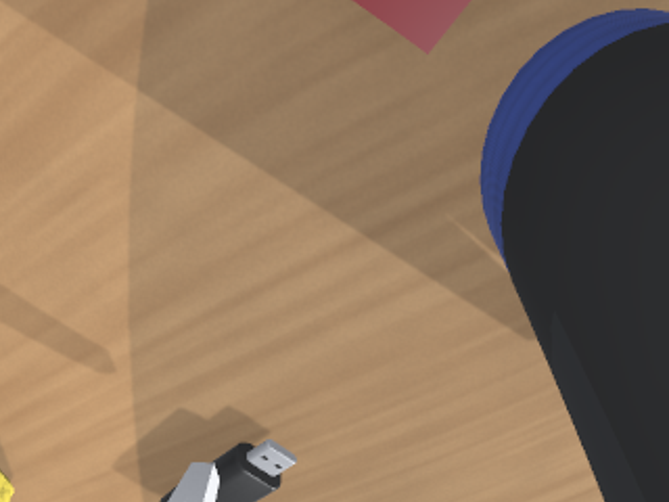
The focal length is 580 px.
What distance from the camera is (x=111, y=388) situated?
0.364ft

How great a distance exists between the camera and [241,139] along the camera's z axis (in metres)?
0.085

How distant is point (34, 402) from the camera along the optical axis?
11.5 centimetres

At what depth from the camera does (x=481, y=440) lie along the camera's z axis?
0.116 metres

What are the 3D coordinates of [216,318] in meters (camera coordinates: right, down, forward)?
(-0.021, 0.012, 0.101)

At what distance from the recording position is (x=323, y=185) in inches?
3.49

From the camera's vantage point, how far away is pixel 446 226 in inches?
3.60

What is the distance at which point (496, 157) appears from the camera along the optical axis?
0.077 m

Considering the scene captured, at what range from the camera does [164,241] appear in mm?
94

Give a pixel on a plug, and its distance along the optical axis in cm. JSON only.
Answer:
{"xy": [245, 477], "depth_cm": 11.1}

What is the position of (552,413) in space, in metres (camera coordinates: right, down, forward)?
(0.046, 0.034, 0.112)
